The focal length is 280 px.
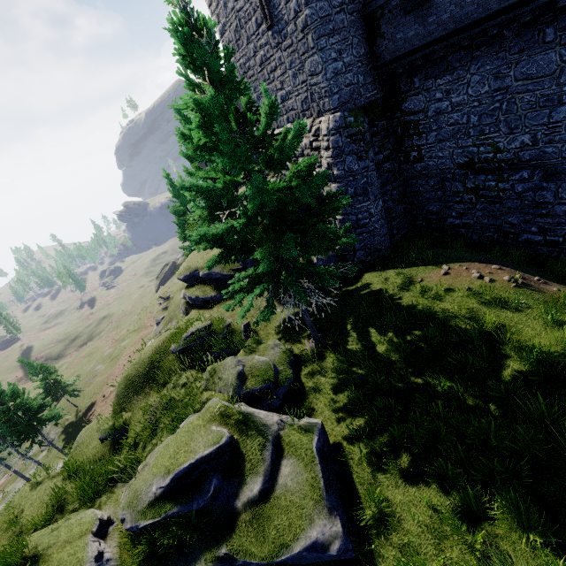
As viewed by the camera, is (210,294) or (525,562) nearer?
(525,562)

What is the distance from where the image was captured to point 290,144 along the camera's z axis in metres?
7.96

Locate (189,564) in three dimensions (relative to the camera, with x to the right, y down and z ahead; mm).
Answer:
(-2308, 6967, 7000)

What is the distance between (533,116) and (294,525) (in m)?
16.6

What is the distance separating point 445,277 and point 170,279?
71.8m

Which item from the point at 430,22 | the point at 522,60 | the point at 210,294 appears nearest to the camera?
the point at 522,60

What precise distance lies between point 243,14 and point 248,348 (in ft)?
60.8

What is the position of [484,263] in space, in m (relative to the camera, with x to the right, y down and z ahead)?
(8.66, -0.86, 12.18)

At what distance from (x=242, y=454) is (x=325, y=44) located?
17.1 m

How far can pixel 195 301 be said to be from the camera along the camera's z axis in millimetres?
22156

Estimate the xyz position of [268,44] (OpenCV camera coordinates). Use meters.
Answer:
(-0.81, -13.29, 15.78)

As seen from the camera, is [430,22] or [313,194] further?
[430,22]

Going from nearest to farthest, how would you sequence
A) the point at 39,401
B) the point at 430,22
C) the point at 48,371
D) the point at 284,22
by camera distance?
1. the point at 430,22
2. the point at 284,22
3. the point at 39,401
4. the point at 48,371

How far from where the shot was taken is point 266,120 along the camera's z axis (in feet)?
27.5

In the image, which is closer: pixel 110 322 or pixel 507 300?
pixel 507 300

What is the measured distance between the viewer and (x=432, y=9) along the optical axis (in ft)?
38.0

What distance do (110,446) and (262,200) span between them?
14675 mm

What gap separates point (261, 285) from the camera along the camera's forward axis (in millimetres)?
10078

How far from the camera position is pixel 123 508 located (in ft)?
26.1

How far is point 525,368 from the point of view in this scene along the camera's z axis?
8.00 meters

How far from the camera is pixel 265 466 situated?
7773 mm

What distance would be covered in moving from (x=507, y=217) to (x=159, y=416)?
18630mm

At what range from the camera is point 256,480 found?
7559 mm
